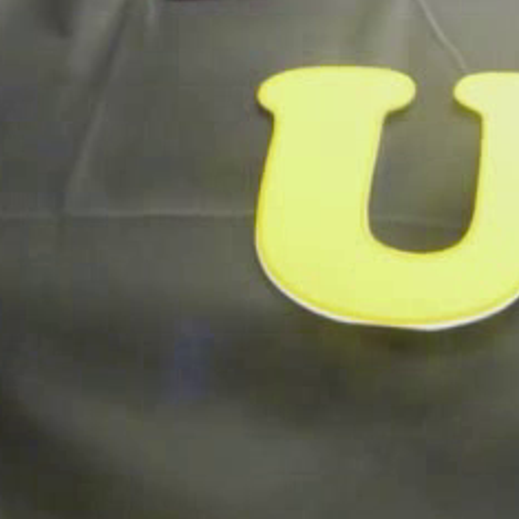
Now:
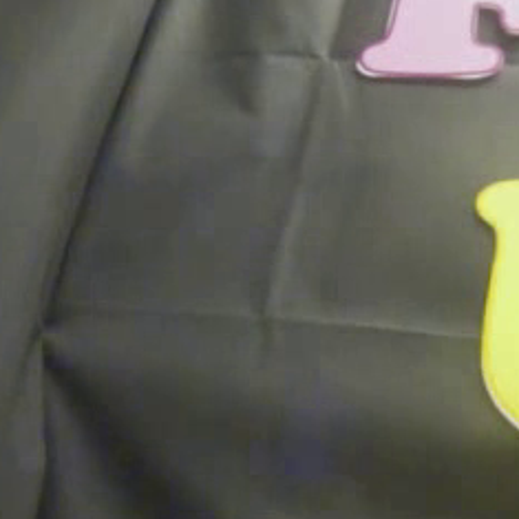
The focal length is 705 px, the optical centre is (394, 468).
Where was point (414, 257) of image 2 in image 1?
[202, 149]
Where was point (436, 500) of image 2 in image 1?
[217, 380]
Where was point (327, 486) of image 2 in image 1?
[119, 374]
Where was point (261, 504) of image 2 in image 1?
[60, 396]
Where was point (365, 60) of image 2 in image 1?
out of view
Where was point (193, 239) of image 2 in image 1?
[5, 156]
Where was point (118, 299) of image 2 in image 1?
out of view
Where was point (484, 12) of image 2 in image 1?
out of view
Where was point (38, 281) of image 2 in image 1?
out of view
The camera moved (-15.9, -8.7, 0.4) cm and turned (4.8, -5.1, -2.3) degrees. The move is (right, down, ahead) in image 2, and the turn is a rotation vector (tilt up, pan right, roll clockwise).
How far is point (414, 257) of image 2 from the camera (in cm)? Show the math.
Same point in image 1: (202, 149)
Lens distortion: too large to triangulate
Estimated depth ~ 73.3 cm
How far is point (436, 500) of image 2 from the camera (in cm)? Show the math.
Same point in image 1: (217, 380)
Lens distortion: too large to triangulate
Estimated depth ~ 72.8 cm
